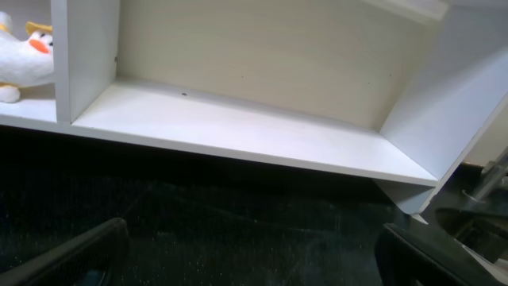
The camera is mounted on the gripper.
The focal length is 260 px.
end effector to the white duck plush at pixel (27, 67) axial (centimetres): 19
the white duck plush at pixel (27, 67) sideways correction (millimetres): 248 left
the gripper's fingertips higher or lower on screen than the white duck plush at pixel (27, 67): lower
